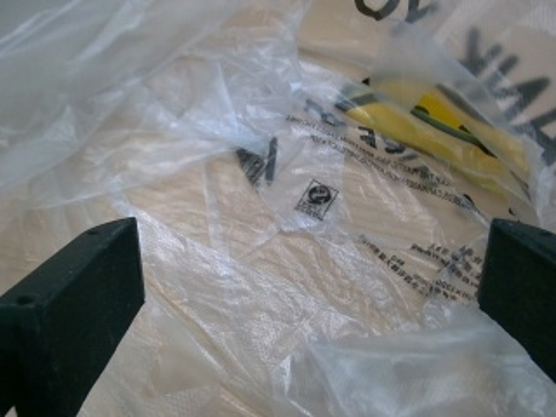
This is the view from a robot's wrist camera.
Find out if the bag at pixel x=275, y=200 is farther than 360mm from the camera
Nope

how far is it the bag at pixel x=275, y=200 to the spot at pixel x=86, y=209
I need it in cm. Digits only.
8.7

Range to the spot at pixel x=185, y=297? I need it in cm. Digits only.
15.5

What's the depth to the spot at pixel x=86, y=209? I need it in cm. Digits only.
17.0

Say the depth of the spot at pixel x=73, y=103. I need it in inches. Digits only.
6.8

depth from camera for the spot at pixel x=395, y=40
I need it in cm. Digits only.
21.3

